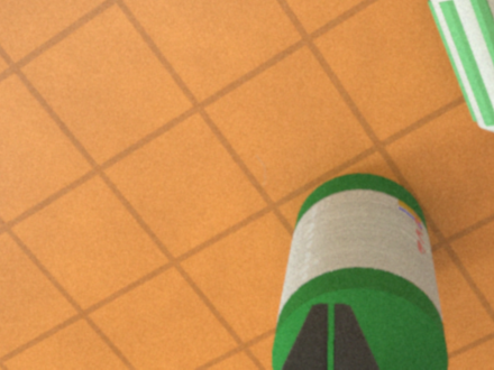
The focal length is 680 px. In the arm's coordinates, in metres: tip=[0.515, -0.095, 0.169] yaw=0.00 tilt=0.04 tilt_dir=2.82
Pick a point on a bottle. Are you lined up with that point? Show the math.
Bottle: pixel (366, 270)
Spot straight below the gripper: (347, 87)
Error right in the picture ≈ 0.009 m
Error up in the picture ≈ -0.037 m
Picture right, in the arm's axes = (cos(yaw), sin(yaw)) = (cos(0.00), sin(0.00)) = (1.000, 0.000)
Picture up, in the arm's axes = (-sin(yaw), cos(yaw)) = (0.000, 1.000)
Move = error right · picture right + error up · picture up = 0.009 · (1.000, 0.000) + (-0.037) · (0.000, 1.000) = (0.009, -0.037) m
New position = tip + move = (0.515, -0.095) + (0.009, -0.037) = (0.524, -0.132) m
Distance to move = √(0.009² + (-0.037)²) = 0.038 m
Lined up (within 0.02 m)? 0.038 ≥ 0.02, so no
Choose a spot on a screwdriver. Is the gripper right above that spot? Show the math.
Screwdriver: pixel (472, 19)
Spot straight below the gripper: (347, 87)
Error right in the picture ≈ 0.042 m
Error up in the picture ≈ 0.033 m
Picture right, in the arm's axes = (cos(yaw), sin(yaw)) = (cos(0.00), sin(0.00)) = (1.000, 0.000)
Picture up, in the arm's axes = (-sin(yaw), cos(yaw)) = (0.000, 1.000)
Move = error right · picture right + error up · picture up = 0.042 · (1.000, 0.000) + 0.033 · (0.000, 1.000) = (0.042, 0.033) m
New position = tip + move = (0.515, -0.095) + (0.042, 0.033) = (0.557, -0.062) m
Distance to move = √(0.042² + 0.033²) = 0.053 m
Lined up (within 0.02 m)? 0.053 ≥ 0.02, so no
